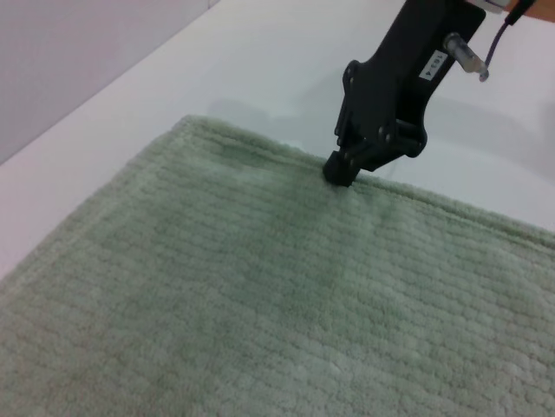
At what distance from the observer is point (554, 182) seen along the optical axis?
408 millimetres

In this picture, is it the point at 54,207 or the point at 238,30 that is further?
the point at 238,30

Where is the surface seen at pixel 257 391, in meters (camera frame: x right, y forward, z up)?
(-0.007, 0.265, -0.090)

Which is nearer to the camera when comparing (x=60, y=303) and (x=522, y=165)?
(x=60, y=303)

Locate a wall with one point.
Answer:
[60,60]

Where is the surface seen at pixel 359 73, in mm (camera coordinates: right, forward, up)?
(52, 313, 81)

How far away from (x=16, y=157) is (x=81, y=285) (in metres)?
0.14

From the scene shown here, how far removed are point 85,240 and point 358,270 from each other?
0.552 feet

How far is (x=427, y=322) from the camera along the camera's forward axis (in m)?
0.30

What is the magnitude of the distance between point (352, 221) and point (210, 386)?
144 millimetres

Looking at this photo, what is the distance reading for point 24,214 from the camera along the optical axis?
0.35 metres

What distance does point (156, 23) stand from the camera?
19.25 inches

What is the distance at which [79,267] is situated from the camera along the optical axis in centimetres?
31.3

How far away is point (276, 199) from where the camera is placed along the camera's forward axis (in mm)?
360

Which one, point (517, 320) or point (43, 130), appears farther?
point (43, 130)

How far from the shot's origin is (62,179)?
371 mm

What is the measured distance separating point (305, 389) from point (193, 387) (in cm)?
5.6

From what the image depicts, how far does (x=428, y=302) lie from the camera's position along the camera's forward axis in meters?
0.31
